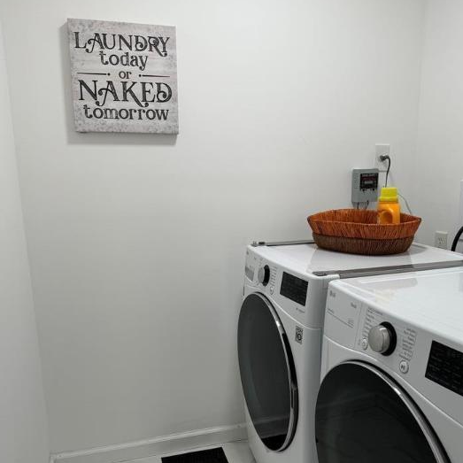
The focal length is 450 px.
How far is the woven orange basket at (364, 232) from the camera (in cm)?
158.0
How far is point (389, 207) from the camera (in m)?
1.724
